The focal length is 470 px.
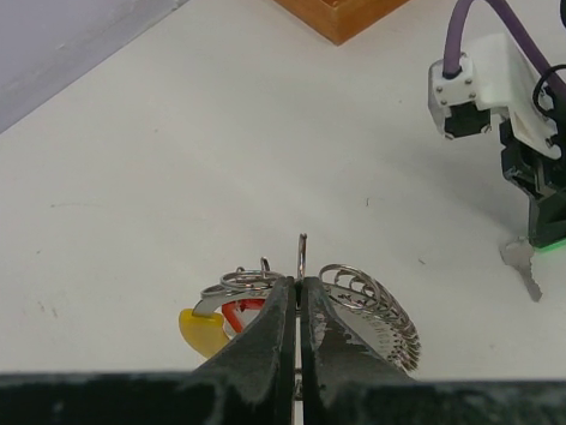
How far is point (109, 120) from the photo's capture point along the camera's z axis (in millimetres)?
537

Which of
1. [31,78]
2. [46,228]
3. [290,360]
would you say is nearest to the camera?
[290,360]

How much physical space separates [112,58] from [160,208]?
0.249 metres

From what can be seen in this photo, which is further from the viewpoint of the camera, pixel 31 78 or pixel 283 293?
pixel 31 78

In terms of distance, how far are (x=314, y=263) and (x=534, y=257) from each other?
7.03 inches

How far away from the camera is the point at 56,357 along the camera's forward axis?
39.7cm

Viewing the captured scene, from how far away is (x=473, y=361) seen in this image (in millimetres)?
333

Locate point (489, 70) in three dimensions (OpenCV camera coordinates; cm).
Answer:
(10.8, -7.4, 24.1)

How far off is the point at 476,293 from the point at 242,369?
32.5cm

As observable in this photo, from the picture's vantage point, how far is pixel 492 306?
0.351m

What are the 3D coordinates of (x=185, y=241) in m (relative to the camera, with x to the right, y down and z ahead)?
(-0.089, 0.027, 0.434)

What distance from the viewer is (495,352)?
33.4 centimetres

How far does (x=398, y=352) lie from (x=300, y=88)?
376mm

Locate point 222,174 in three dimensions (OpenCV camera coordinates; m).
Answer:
(-0.059, -0.037, 0.469)

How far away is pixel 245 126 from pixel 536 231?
0.298 meters

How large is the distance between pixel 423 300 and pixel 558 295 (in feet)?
0.334

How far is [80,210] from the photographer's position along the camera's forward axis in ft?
1.563

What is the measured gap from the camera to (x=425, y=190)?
41.7cm

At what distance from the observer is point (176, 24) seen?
60.9 cm

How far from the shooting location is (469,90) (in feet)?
0.782

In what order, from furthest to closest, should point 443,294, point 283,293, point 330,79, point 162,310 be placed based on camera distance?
point 330,79
point 162,310
point 443,294
point 283,293

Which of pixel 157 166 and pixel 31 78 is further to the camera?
pixel 31 78

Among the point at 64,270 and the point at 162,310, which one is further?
the point at 64,270
